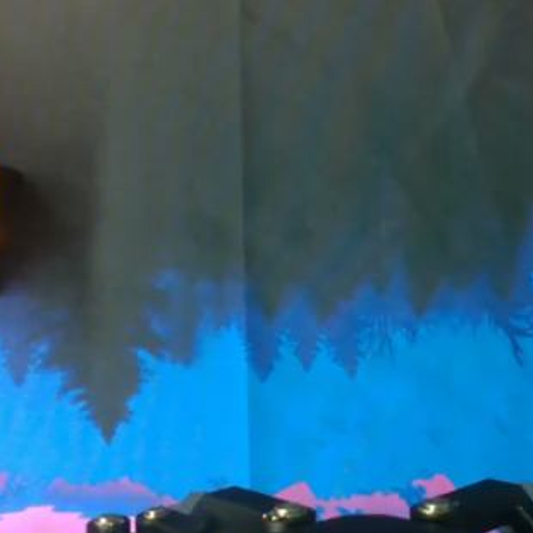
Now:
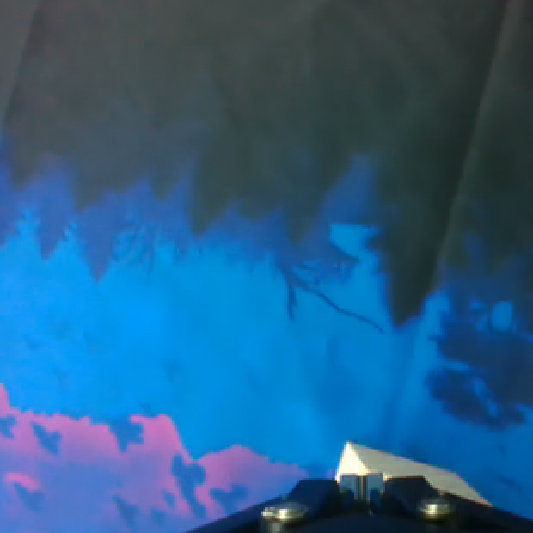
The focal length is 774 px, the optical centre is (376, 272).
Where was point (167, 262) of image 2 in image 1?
[404, 345]
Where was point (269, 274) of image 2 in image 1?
[490, 331]
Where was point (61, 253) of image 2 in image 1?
[319, 362]
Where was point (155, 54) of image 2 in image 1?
[344, 174]
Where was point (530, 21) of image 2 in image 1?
out of view
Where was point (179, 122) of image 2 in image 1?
[380, 225]
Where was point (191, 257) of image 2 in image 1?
[422, 335]
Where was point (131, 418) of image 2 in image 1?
[414, 483]
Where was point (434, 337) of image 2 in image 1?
out of view
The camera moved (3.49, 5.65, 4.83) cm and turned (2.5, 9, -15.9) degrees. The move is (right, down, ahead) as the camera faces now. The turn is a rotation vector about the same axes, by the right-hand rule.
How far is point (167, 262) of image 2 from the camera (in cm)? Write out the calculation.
Match in image 1: (404, 345)
Lens distortion: small
With the camera's turn undone = (404, 345) rotated by (-2.5, -9, 15.9) degrees = (257, 368)
Shift in y = 368 - 262 = 106 px
Pixels from centre = 368 - 272 = 96 px
Depth = (focal length · move down - pixels from centre · move ahead) / shift = (774 · 5.65 - 96 · 4.83) / 106 = (4373.1 - 463.68) / 106 = 3909.42 / 106 = 36.9 cm
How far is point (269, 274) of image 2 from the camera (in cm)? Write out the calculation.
Match in image 1: (490, 331)
Lens distortion: small
With the camera's turn undone = (490, 331) rotated by (-2.5, -9, 15.9) degrees = (344, 376)
Shift in y = 376 - 274 = 102 px
Pixels from centre = 376 - 272 = 104 px
Depth = (focal length · move down - pixels from centre · move ahead) / shift = (774 · 5.65 - 104 · 4.83) / 102 = (4373.1 - 502.32) / 102 = 3870.78 / 102 = 37.9 cm
